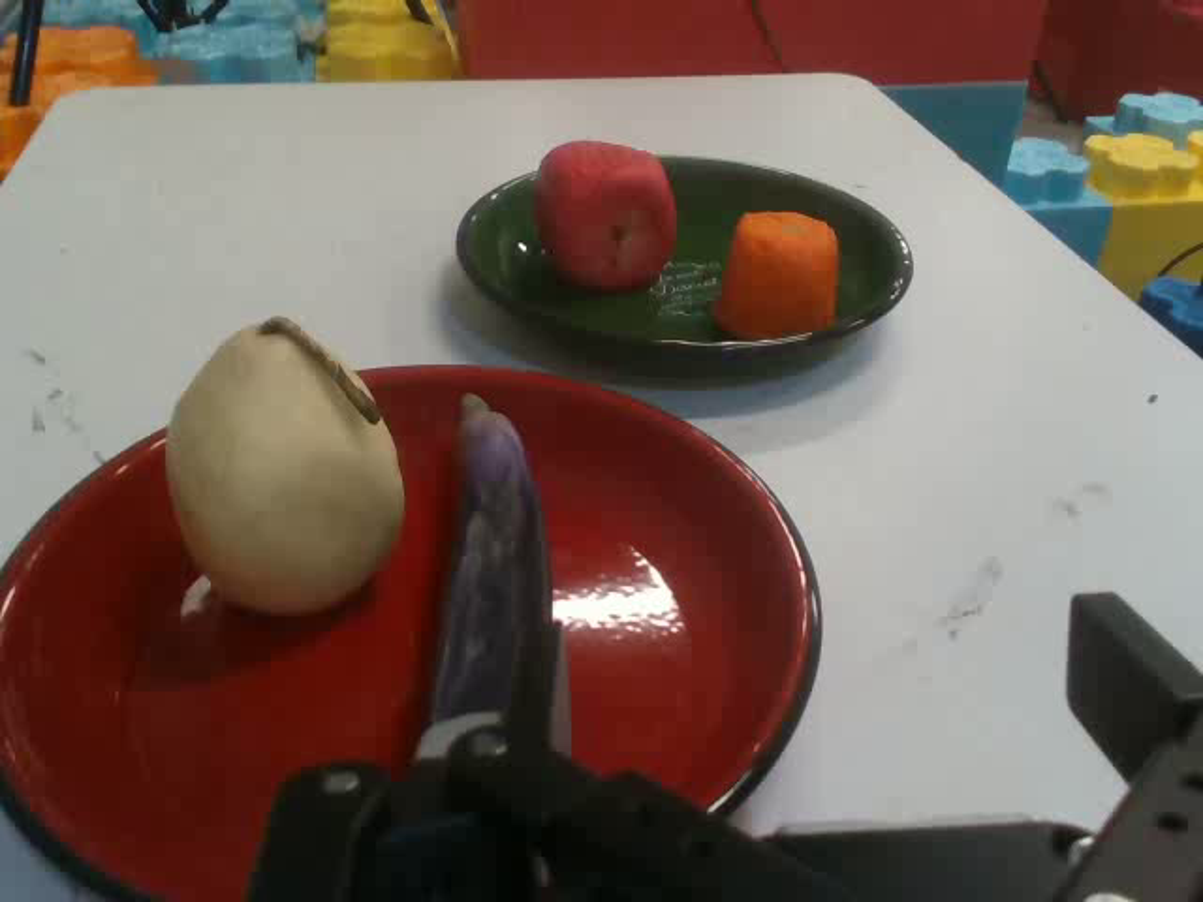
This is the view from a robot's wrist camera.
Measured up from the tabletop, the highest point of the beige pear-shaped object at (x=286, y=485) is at 91 millimetres.
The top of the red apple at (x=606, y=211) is 65 millimetres above the tabletop.
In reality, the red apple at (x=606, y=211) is 67 millimetres wide.
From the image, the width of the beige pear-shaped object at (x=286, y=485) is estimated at 66 millimetres.
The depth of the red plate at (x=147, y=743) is 325 millimetres.
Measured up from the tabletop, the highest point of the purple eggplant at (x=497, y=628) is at 38 millimetres.
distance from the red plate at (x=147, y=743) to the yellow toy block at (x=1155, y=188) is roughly 1356 millimetres
